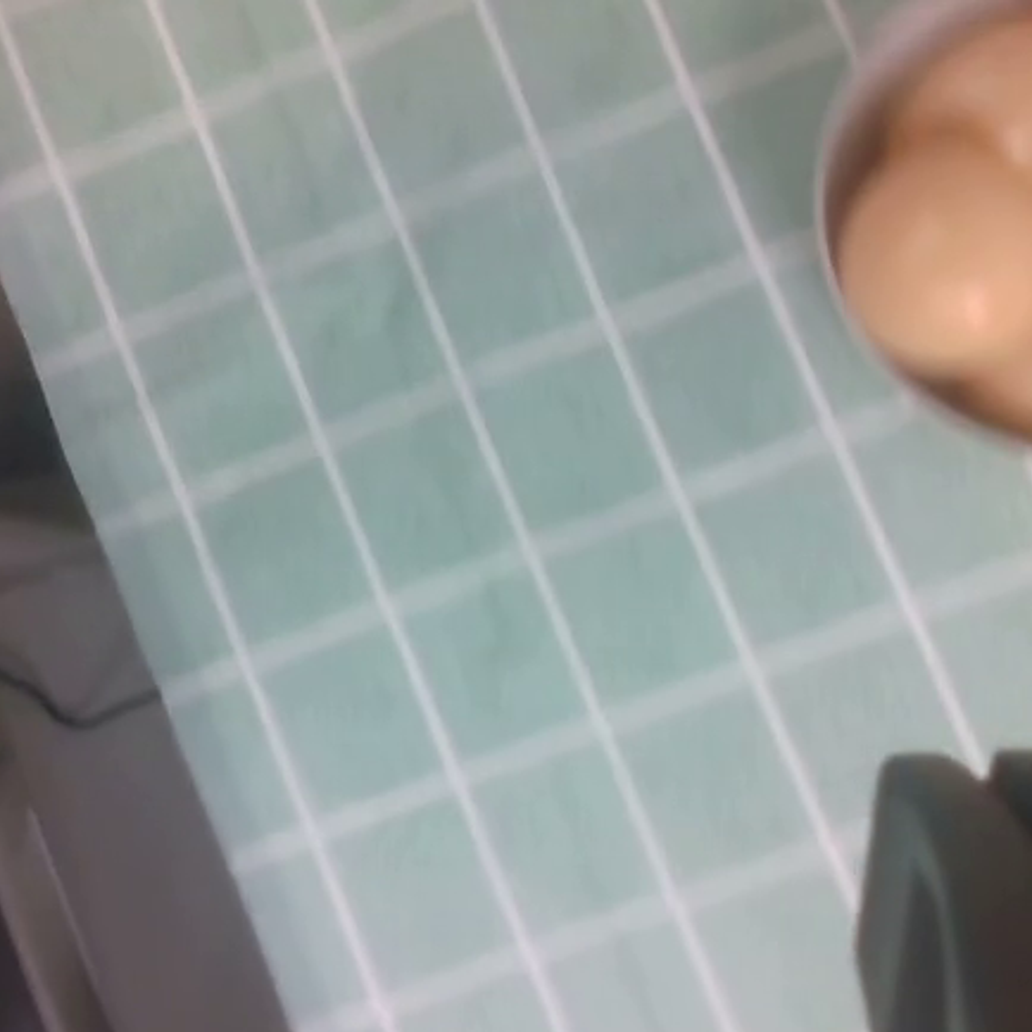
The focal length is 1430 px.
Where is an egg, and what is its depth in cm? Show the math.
Pixel: (952, 255)
Endpoints: (871, 178), (1031, 337)
Apparent span = sqrt((1031 - 871)^2 + (337 - 178)^2) = 226 px
Actual span ≈ 5.1 cm
Depth = focal length * actual span / apparent span = 1430 * 5.1 / 226 = 32.3 cm
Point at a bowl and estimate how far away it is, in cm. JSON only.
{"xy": [916, 46], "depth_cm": 32.9}
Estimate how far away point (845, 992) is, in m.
0.348
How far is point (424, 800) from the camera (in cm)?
36.5
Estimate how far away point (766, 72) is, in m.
0.364
